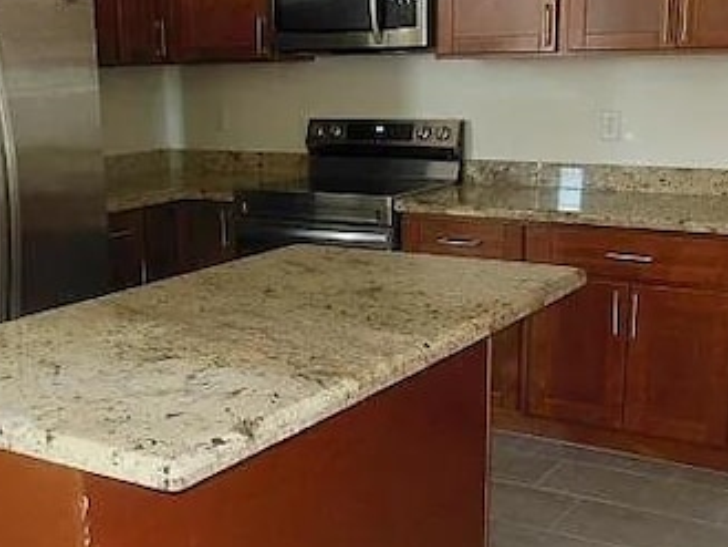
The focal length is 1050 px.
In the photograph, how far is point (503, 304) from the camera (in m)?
2.27

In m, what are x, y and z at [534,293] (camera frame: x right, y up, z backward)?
(0.38, -0.05, -2.38)

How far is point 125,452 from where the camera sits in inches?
54.7

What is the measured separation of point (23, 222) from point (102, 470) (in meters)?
2.35

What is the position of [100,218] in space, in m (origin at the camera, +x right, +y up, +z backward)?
(-0.99, 0.21, -3.89)

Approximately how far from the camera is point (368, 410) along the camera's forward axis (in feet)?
7.47

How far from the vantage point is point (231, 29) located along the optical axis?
15.4 feet

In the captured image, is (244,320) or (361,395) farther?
(244,320)

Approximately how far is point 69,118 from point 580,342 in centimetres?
199

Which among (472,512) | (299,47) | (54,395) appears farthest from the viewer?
(299,47)

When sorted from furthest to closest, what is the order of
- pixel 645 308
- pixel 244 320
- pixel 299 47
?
1. pixel 299 47
2. pixel 645 308
3. pixel 244 320

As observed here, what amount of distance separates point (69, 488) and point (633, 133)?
315cm

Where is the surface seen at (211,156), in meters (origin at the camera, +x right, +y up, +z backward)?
(-0.78, 0.59, -5.33)

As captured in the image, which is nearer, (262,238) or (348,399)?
(348,399)

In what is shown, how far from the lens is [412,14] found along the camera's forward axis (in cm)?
416

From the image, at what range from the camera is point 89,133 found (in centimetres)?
380

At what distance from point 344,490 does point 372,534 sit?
19 centimetres

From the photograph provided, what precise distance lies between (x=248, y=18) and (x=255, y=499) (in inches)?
122

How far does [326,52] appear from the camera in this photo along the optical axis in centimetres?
442

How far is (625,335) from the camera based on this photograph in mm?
3738

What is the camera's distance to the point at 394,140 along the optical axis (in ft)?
15.5

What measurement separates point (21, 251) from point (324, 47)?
1557 mm
